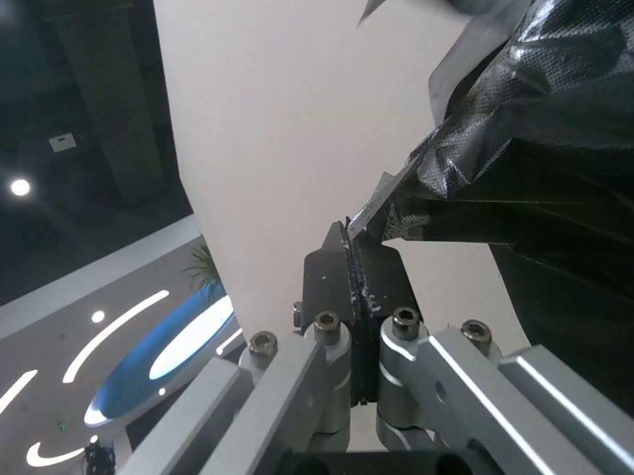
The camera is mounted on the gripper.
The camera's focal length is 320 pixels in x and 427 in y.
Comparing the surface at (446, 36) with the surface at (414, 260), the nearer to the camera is the surface at (446, 36).
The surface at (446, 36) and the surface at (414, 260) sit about 0.242 meters from each other.
